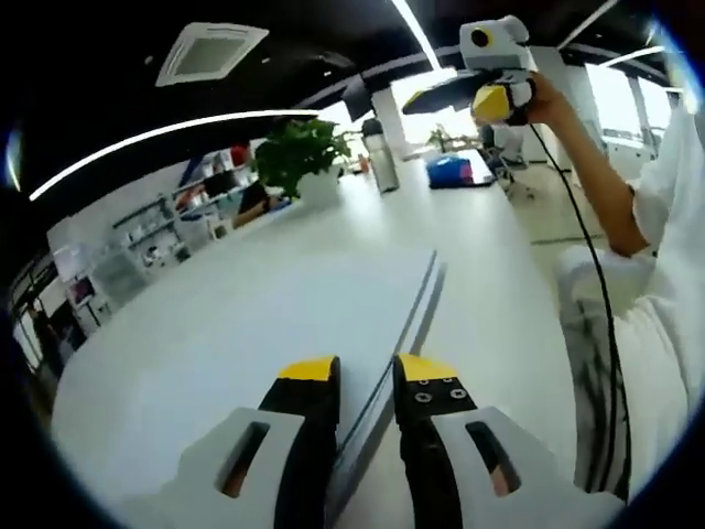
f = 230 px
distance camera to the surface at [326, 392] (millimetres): 80
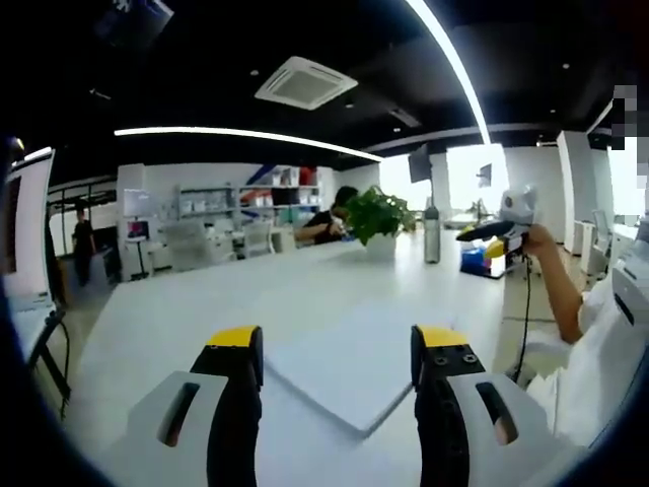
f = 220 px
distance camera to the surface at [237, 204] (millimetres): 4901
